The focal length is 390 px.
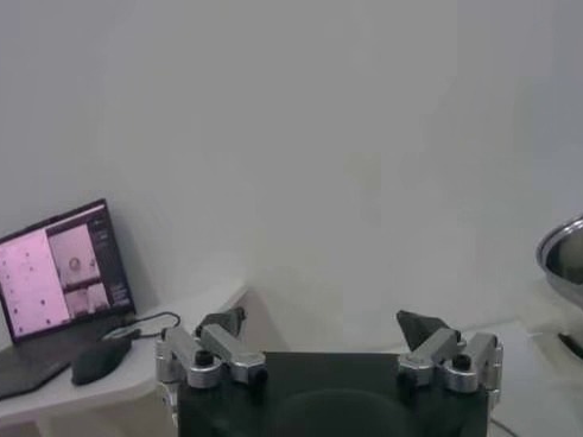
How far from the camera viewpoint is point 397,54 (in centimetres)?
65.1

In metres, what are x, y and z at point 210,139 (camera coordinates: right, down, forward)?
(-0.157, -0.154, 0.771)

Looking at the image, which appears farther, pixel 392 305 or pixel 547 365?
pixel 392 305

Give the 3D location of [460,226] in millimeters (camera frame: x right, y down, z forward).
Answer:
(297, 14, 674)

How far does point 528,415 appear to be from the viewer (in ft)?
1.551

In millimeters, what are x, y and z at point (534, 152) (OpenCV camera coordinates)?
(398, -108, 619)

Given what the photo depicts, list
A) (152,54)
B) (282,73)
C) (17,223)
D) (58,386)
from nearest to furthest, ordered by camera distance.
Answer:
1. (58,386)
2. (282,73)
3. (152,54)
4. (17,223)

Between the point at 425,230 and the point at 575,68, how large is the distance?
1.115 feet

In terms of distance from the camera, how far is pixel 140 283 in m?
0.872

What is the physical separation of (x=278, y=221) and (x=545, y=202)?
0.468 metres

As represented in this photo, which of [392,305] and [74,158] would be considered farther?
[74,158]

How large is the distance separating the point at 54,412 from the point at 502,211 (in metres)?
0.736

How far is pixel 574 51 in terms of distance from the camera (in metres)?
0.576

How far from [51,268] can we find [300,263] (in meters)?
0.567

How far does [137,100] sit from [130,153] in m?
0.109

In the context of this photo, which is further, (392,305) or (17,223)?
(17,223)

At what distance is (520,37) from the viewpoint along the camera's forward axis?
1.947 feet

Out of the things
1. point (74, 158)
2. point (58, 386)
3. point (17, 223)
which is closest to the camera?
point (58, 386)

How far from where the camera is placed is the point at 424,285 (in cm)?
71.0

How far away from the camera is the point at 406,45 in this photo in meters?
0.645

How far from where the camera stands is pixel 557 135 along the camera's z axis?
1.987ft

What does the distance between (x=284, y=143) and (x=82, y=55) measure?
46.5 cm

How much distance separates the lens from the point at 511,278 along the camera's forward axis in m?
0.667
